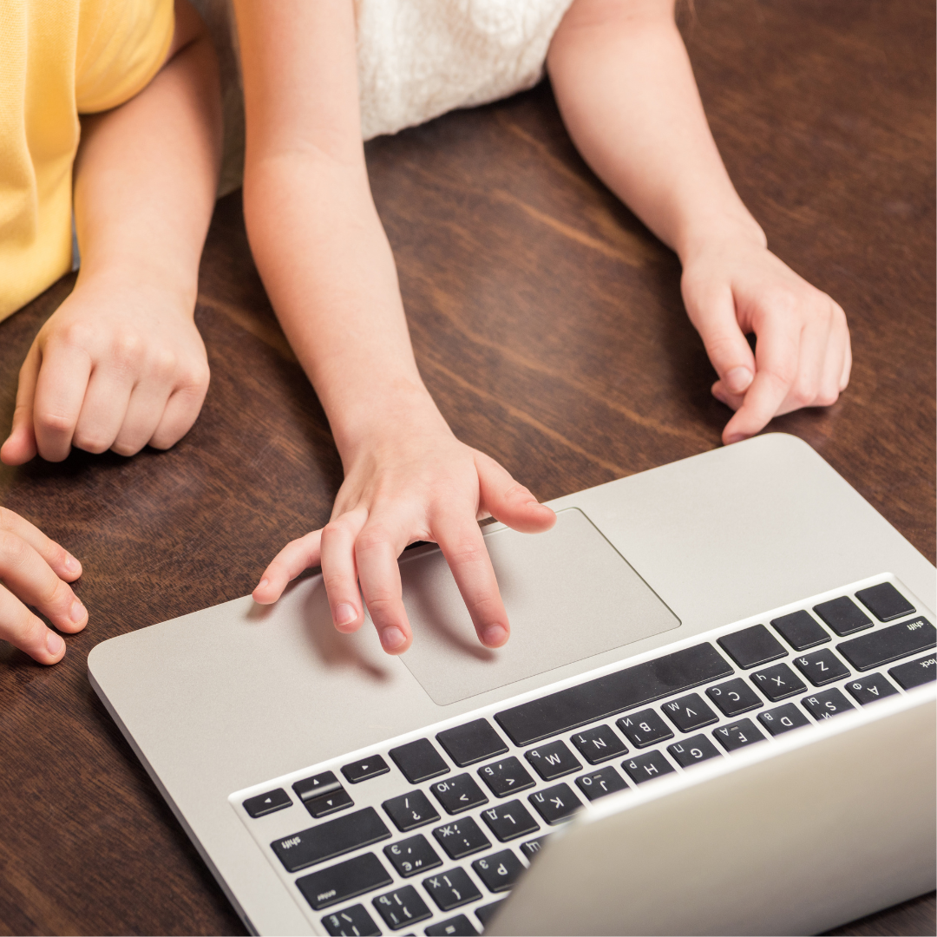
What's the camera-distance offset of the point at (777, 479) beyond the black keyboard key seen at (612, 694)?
10.5 centimeters
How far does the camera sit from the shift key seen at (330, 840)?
56.9 centimeters
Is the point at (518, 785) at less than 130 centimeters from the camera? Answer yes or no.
yes
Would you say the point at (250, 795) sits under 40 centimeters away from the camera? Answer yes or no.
no
